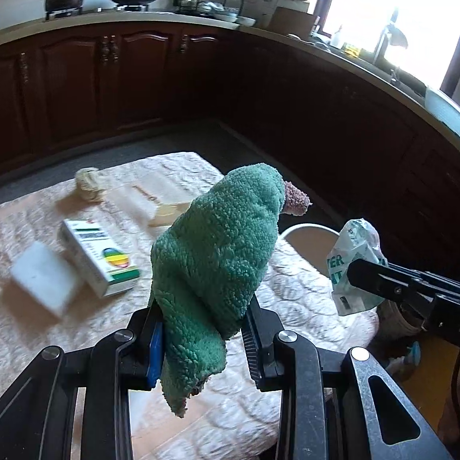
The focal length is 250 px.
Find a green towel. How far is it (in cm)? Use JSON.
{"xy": [211, 260], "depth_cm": 9.0}
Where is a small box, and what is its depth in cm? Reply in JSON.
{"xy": [104, 265], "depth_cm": 23.3}
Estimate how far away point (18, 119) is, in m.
0.833
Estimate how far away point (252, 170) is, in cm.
10.4
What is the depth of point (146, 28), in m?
0.899
